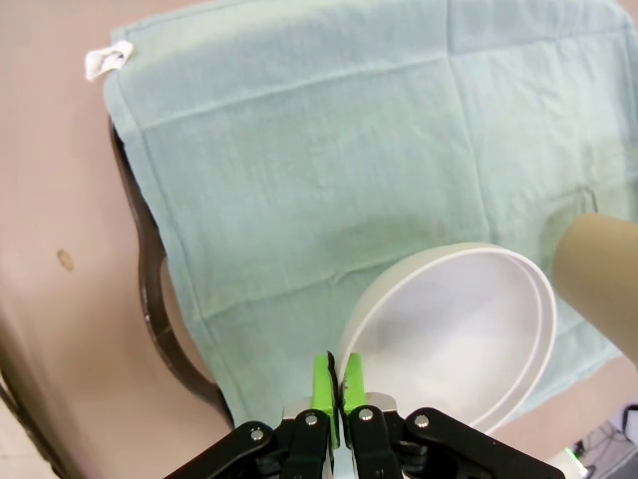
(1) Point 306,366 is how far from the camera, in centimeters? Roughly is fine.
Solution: about 22 centimetres
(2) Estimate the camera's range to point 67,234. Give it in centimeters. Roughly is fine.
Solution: about 18 centimetres
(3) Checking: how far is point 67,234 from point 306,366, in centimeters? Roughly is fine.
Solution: about 17 centimetres
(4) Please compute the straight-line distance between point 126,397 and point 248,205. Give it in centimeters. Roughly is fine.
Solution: about 16 centimetres
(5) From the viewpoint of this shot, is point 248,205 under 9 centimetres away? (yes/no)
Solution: no
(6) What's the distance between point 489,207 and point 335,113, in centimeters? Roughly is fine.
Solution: about 12 centimetres
